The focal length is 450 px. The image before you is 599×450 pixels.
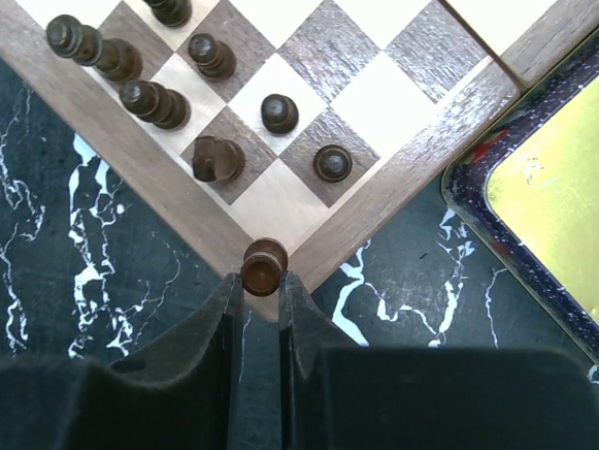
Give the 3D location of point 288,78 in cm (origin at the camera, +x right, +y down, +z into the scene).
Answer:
(-0.5, -6.0, 18.4)

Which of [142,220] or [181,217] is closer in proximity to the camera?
[181,217]

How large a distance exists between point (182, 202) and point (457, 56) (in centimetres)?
12.8

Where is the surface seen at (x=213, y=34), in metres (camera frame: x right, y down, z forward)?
(-0.035, -0.078, 0.183)

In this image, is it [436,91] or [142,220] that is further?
[142,220]

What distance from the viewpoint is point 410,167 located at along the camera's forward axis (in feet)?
0.611

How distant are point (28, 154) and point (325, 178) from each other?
0.503 ft

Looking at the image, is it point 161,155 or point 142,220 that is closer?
point 161,155

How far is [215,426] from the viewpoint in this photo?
0.079 m

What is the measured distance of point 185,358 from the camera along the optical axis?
3.03 inches

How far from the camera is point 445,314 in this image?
22.0cm

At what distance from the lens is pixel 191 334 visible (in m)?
0.090

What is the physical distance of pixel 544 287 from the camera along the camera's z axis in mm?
172

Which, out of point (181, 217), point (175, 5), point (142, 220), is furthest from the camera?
point (142, 220)

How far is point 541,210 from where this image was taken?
0.207m

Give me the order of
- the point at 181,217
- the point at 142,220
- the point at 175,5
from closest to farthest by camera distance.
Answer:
1. the point at 175,5
2. the point at 181,217
3. the point at 142,220

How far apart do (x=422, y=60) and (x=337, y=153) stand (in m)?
0.056

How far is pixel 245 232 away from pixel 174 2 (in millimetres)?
95

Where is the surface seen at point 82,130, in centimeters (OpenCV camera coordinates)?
(-9.4, -4.1, 19.1)

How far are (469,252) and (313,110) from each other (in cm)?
10.1

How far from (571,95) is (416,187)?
62 mm

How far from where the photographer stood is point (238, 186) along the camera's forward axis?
0.191m

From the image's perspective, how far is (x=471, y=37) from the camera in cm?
17.8
